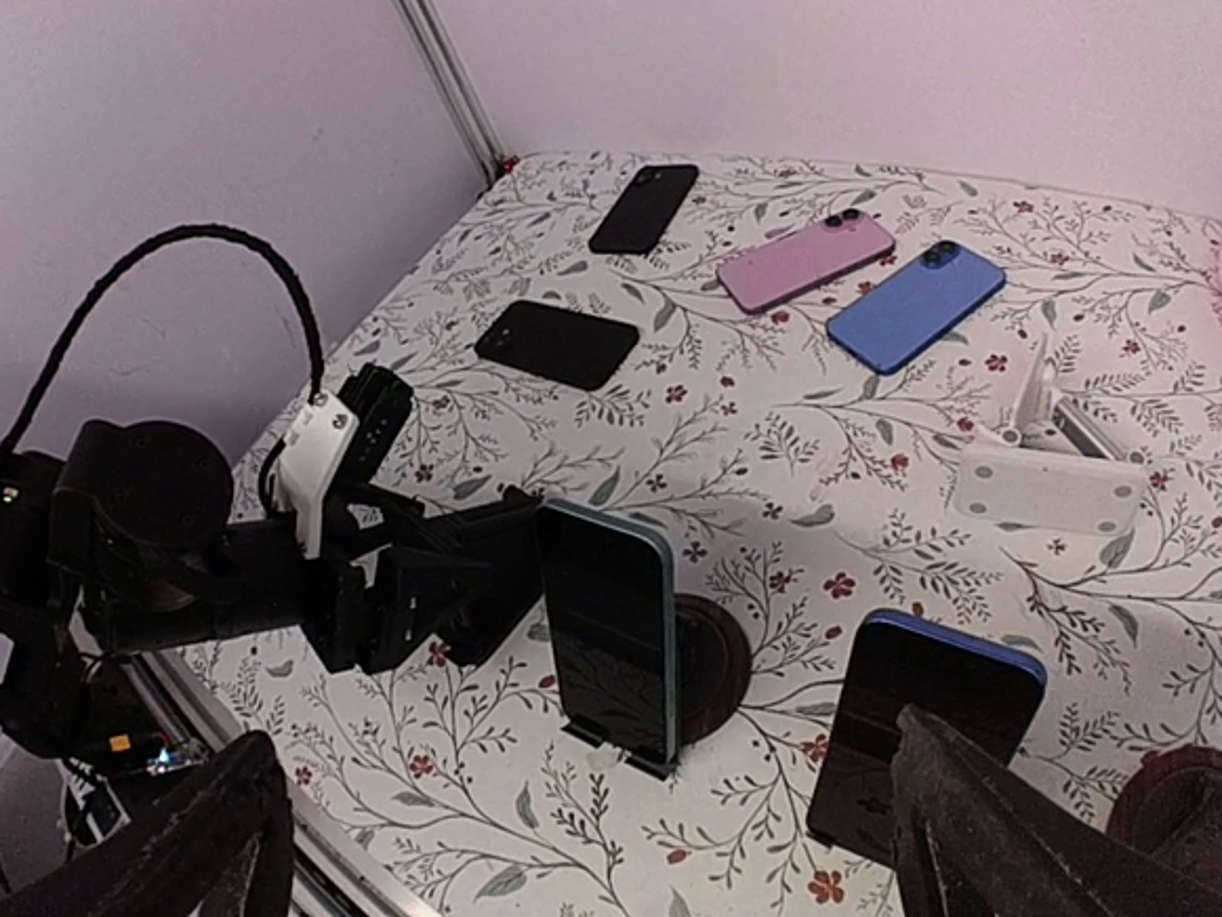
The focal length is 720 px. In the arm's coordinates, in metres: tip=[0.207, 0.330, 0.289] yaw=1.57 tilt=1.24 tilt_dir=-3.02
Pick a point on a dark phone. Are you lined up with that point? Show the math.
Dark phone: at (604, 564)
Spot straight below the gripper: (790, 895)
Error right in the image ~ -0.047 m
Error up in the image ~ 0.138 m
Image right, in the arm's axes = (cos(yaw), sin(yaw)) = (cos(1.57), sin(1.57)) = (0.001, 1.000)
Image up, in the arm's axes = (-sin(yaw), cos(yaw)) = (-1.000, 0.001)
Move = error right * image right + error up * image up = -0.047 * (0.001, 1.000) + 0.138 * (-1.000, 0.001) = (-0.138, -0.047) m
New position = tip + move = (0.207, 0.330) + (-0.138, -0.047) = (0.069, 0.283) m
Distance to move = sqrt((-0.138)**2 + (-0.047)**2) = 0.146 m
Lined up (within 0.02 m)? 0.146 >= 0.02, so no
